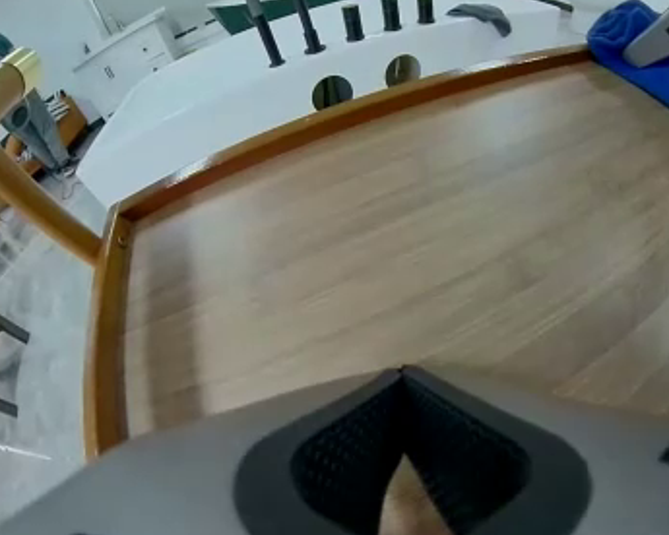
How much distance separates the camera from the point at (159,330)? The camera is 15.7 centimetres from the point at (159,330).
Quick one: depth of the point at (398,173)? Depth: 16.1 centimetres.
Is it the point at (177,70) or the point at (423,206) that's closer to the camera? That would be the point at (423,206).
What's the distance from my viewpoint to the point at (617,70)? Around 14.9 centimetres.
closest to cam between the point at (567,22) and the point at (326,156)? That's the point at (326,156).
